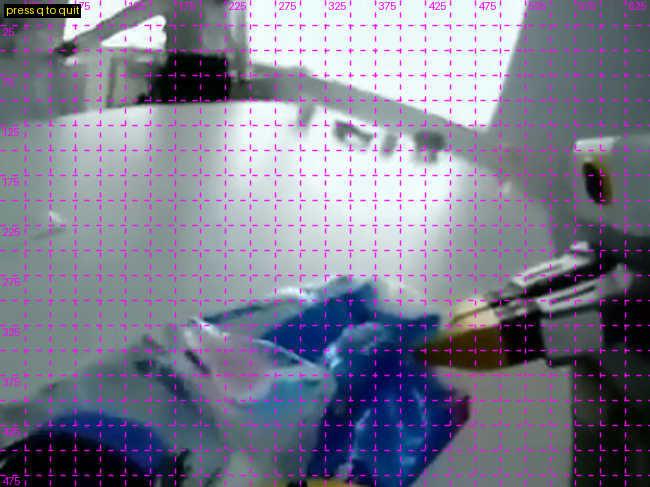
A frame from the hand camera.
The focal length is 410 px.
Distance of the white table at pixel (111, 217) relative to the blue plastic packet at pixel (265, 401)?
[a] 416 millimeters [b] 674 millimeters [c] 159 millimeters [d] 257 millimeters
[a] 416 millimeters
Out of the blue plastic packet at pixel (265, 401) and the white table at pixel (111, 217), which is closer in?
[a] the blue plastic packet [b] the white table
[a] the blue plastic packet
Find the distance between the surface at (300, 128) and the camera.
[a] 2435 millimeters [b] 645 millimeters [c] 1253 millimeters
[c] 1253 millimeters
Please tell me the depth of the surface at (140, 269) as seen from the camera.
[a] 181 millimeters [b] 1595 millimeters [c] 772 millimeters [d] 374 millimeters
[d] 374 millimeters
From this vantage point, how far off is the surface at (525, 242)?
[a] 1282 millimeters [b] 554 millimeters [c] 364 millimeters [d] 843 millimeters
[d] 843 millimeters
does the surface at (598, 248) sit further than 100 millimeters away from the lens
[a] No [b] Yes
[b] Yes
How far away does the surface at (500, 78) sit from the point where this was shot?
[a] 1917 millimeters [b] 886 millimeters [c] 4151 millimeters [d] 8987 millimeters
[a] 1917 millimeters
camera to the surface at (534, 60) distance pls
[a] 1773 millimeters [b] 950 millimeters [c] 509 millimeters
[a] 1773 millimeters
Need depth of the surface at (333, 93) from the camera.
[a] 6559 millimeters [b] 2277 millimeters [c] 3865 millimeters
[b] 2277 millimeters
